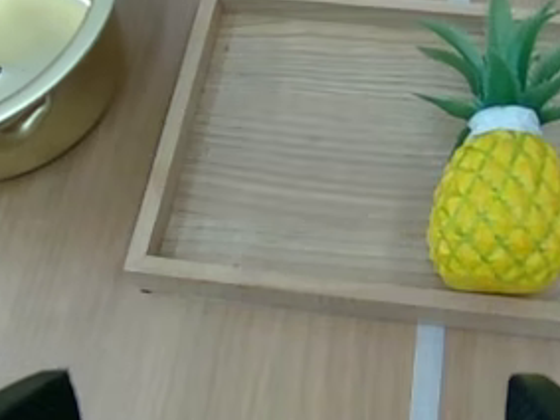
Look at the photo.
[request] Which of pixel [103, 357] or the pineapple at [499, 209] is the shorter distance from the camera? Answer in a sentence.
[reply] Of pixel [103, 357] and the pineapple at [499, 209], the camera is closer to the pineapple at [499, 209].
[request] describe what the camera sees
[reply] A fake-looking yellow pineapple sits in a shallow wooden tray on a wood-grain table, with part of a gold pot at the upper left and dark gripper tips at the bottom corners.
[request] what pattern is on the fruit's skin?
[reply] criss-cross diamond pattern
[request] Compute the depth of pixel [212, 54] in camera coordinates. No need to be exact. Answer in a sentence.
[reply] The photo places pixel [212, 54] at a depth of 398 millimetres.
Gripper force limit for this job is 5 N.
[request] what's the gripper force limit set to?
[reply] 5 N
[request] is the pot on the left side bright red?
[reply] No, the pot is gold.
